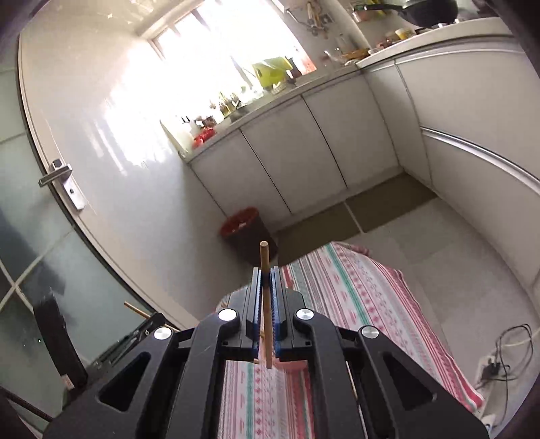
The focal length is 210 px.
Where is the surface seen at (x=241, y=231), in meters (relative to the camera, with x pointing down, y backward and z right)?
(0.045, -1.124, -0.136)

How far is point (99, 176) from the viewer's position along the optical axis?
58.3 centimetres

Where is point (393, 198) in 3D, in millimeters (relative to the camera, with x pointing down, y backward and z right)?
(-142, -1044, 735)

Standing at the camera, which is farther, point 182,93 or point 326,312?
point 182,93

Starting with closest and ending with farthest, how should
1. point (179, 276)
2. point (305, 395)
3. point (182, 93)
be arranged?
1. point (305, 395)
2. point (179, 276)
3. point (182, 93)

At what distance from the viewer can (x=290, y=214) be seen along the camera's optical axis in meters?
1.37

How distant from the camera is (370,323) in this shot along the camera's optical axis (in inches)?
15.13

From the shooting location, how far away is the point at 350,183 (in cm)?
122.6

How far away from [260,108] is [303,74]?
0.70 meters

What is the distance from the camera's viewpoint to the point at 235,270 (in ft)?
4.01

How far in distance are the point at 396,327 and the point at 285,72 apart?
1536mm

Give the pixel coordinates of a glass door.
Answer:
[60, 236]

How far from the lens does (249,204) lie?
4.414 ft

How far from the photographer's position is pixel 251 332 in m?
0.07

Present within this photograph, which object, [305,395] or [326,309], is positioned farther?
[326,309]

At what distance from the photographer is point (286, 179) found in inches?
48.74

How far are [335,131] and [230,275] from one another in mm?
1022

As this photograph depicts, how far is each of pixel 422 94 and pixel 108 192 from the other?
124.4 centimetres
